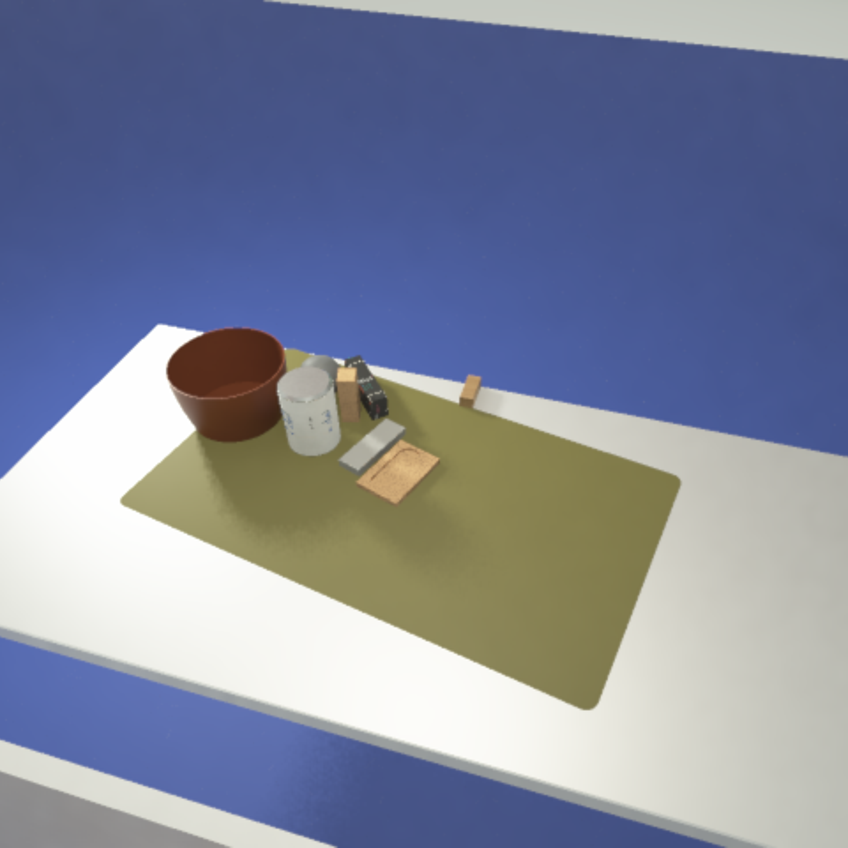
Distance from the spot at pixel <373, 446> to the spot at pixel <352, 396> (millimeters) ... 81
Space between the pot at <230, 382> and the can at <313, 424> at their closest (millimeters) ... 18
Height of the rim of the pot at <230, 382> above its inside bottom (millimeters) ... 93
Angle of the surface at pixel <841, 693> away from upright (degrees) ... 90
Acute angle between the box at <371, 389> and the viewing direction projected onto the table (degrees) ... 22
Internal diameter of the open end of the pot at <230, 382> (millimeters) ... 161
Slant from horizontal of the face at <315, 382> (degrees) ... 1
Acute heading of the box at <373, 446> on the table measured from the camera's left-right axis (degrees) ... 53
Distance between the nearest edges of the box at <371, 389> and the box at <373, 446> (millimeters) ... 17
